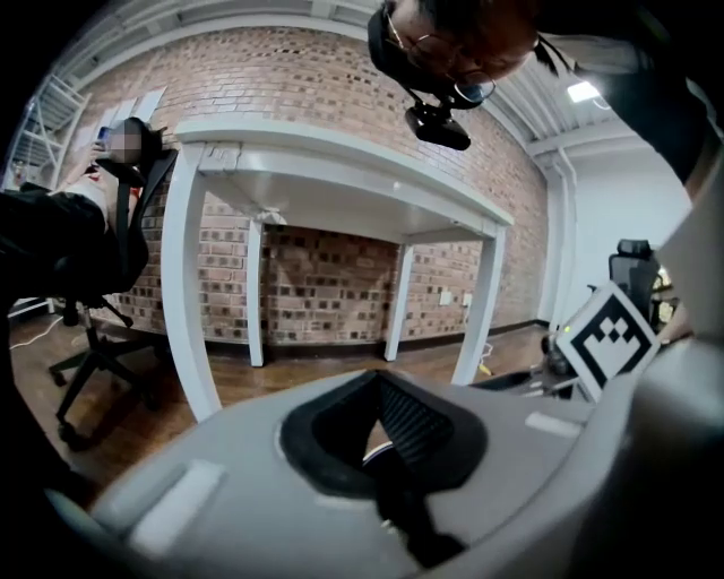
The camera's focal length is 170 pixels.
the point at (278,356) distance to camera	75.5 cm
more remote of the point at (498,200) and the point at (503,301)	The point at (503,301)
the point at (439,328) range from camera	109.7 cm
range the point at (278,356) to the point at (503,188)	213.0 cm
the point at (498,200) distance from the point at (503,301)	92.9 cm
the point at (439,328) to the point at (491,206) dist	93.0 cm
nearer the camera, the point at (472,208) or the point at (503,188)	The point at (472,208)
depth at the point at (491,206)	32.6 cm
